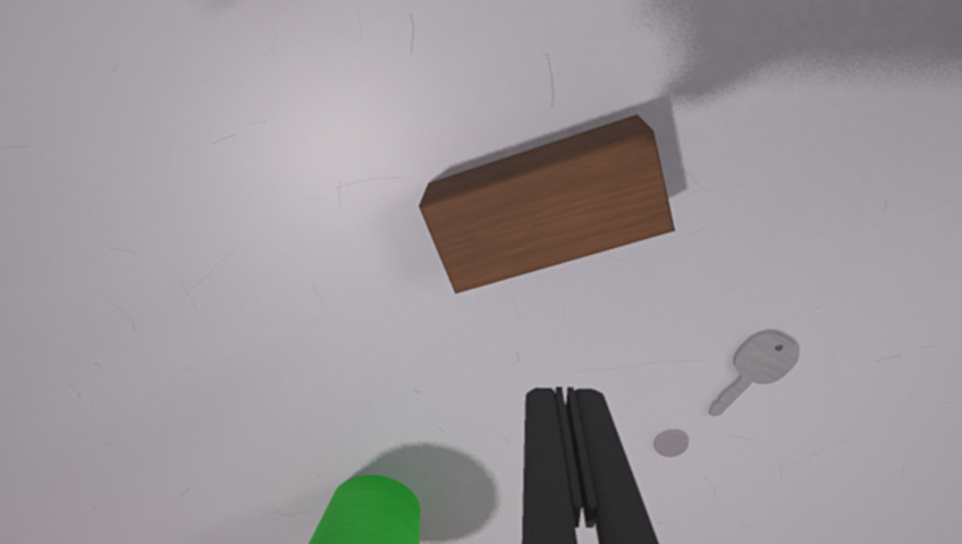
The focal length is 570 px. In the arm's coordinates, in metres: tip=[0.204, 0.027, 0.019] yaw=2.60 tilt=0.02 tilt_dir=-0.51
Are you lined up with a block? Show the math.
Block: at (549, 205)
Going straight down, the gripper lands at: (539, 209)
Gap right in the image ≈ 0.004 m
Gap up in the image ≈ 0.001 m
Image right, in the arm's axes = (cos(yaw), sin(yaw)) = (cos(2.60), sin(2.60)) = (-0.857, 0.516)
Image up, in the arm's axes = (-sin(yaw), cos(yaw)) = (-0.516, -0.857)
Move = gap right × image right + gap up × image up = 0.004 × (-0.857, 0.516) + 0.001 × (-0.516, -0.857) = (-0.004, 0.001) m
Goal = tip + move = (0.204, 0.027) + (-0.004, 0.001) = (0.200, 0.028) m
Length of the move = √((-0.004)² + 0.001²) = 0.004 m
Lined up (within 0.02 m)? 0.004 < 0.02, so yes
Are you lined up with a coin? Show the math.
Coin: at (671, 443)
Going straight down, the gripper lands at: (539, 209)
Gap right in the image ≈ 0.081 m
Gap up in the image ≈ -0.144 m
Image right, in the arm's axes = (cos(yaw), sin(yaw)) = (cos(2.60), sin(2.60)) = (-0.857, 0.516)
Image up, in the arm's axes = (-sin(yaw), cos(yaw)) = (-0.516, -0.857)
Move = gap right × image right + gap up × image up = 0.081 × (-0.857, 0.516) + (-0.144) × (-0.516, -0.857) = (0.005, 0.165) m
Goal = tip + move = (0.204, 0.027) + (0.005, 0.165) = (0.209, 0.192) m
Length of the move = √(0.005² + 0.165²) = 0.165 m
Lined up (within 0.02 m)? 0.165 ≥ 0.02, so no
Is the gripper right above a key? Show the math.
Key: at (758, 365)
Going straight down, the gripper lands at: (539, 209)
Gap right in the image ≈ 0.115 m
Gap up in the image ≈ -0.090 m
Image right, in the arm's axes = (cos(yaw), sin(yaw)) = (cos(2.60), sin(2.60)) = (-0.857, 0.516)
Image up, in the arm's axes = (-sin(yaw), cos(yaw)) = (-0.516, -0.857)
Move = gap right × image right + gap up × image up = 0.115 × (-0.857, 0.516) + (-0.090) × (-0.516, -0.857) = (-0.052, 0.136) m
Goal = tip + move = (0.204, 0.027) + (-0.052, 0.136) = (0.152, 0.163) m
Length of the move = √((-0.052)² + 0.136²) = 0.146 m
Lined up (within 0.02 m)? 0.146 ≥ 0.02, so no
